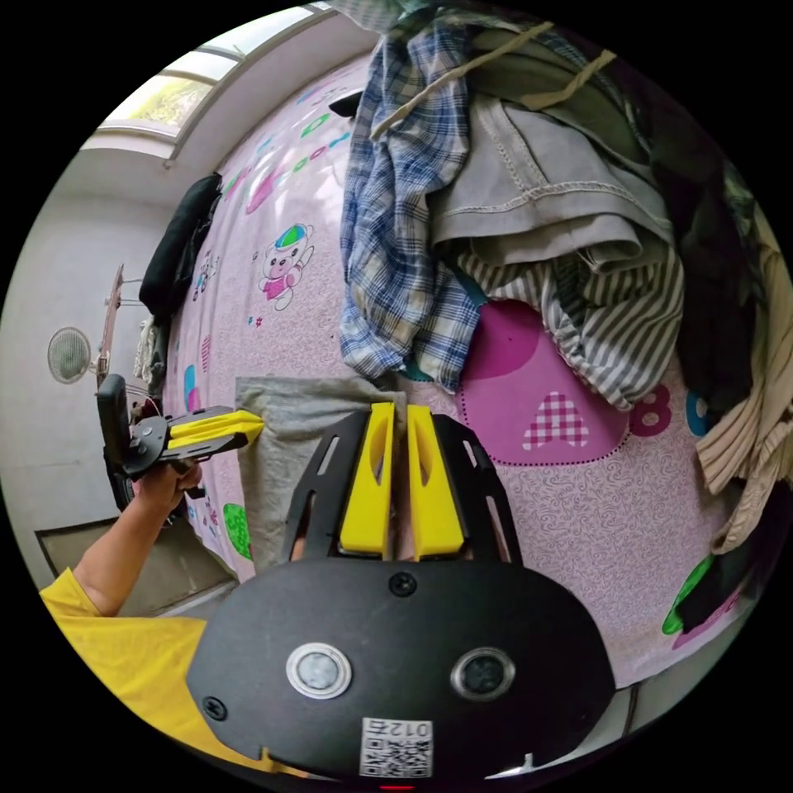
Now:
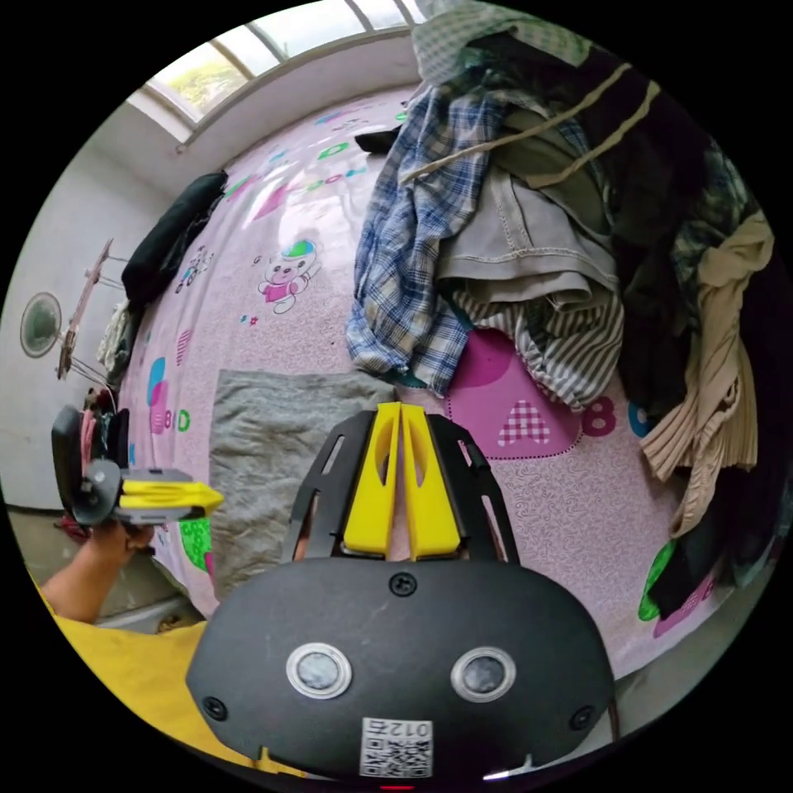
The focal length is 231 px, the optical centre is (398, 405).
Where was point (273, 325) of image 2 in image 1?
[276, 323]
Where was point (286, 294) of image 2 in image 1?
[284, 288]
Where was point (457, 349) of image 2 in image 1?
[466, 332]
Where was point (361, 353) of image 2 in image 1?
[353, 352]
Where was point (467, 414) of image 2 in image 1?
[484, 412]
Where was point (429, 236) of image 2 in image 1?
[410, 193]
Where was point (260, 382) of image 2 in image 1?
[270, 388]
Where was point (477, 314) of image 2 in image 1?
[491, 282]
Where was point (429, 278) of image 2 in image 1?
[420, 246]
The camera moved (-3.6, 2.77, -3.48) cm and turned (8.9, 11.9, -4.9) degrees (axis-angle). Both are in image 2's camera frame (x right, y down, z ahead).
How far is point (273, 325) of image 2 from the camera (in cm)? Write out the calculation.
Match in image 1: (276, 323)
Lens distortion: too large to triangulate
Depth by eye: about 28.8 cm
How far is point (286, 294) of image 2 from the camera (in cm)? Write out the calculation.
Match in image 1: (284, 288)
Lens distortion: too large to triangulate
Depth by eye: about 29.3 cm
